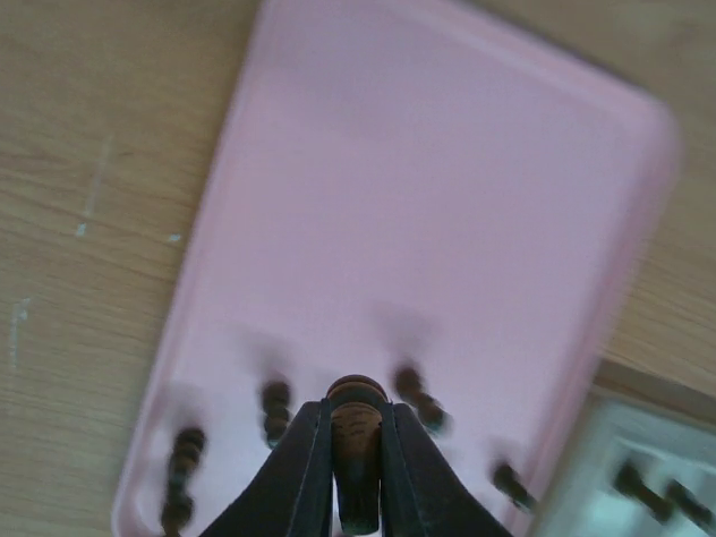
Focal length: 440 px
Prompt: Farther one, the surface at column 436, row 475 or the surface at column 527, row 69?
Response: That's the surface at column 527, row 69.

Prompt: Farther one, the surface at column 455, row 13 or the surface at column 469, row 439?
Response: That's the surface at column 469, row 439.

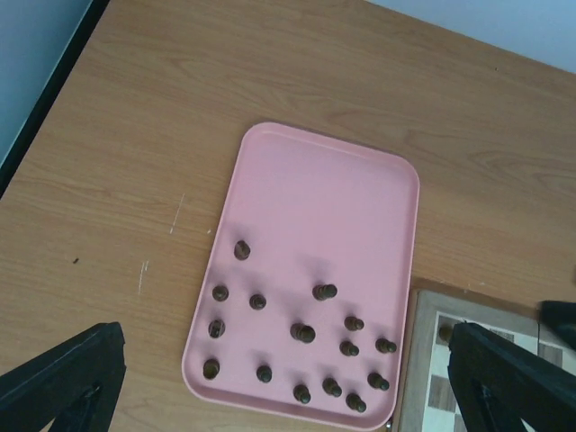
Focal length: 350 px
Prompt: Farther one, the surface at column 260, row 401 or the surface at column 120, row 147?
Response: That's the surface at column 120, row 147.

